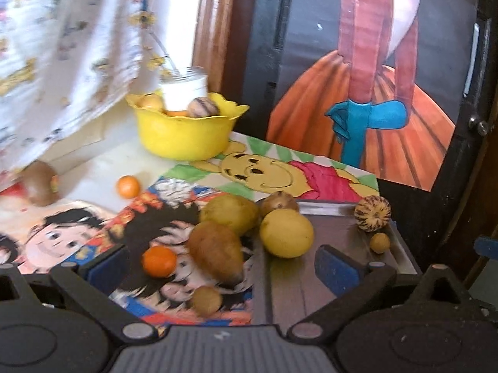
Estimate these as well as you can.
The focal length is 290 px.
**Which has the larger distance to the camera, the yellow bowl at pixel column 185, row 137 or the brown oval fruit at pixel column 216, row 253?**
the yellow bowl

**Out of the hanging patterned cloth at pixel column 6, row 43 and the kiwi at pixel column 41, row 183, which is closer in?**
the hanging patterned cloth

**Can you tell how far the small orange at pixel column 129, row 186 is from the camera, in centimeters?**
37.7cm

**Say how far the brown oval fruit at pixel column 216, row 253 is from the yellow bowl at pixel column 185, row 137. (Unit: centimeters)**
24.8cm

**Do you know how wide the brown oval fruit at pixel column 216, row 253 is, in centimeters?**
6.9cm

